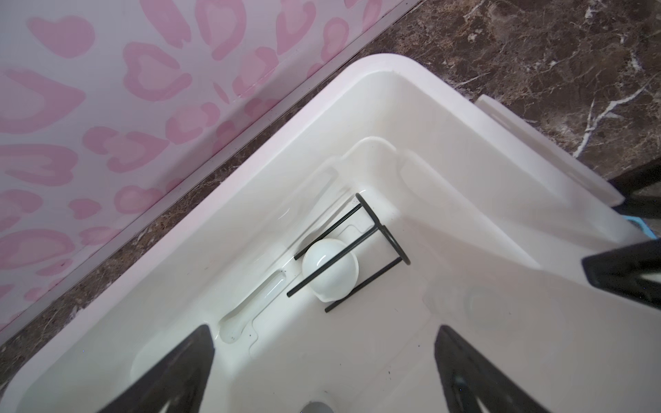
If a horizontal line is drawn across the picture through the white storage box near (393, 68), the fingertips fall below it.
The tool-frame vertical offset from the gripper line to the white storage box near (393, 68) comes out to 9.5cm up.
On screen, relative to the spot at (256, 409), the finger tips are higher.
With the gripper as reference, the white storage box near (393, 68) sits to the right.
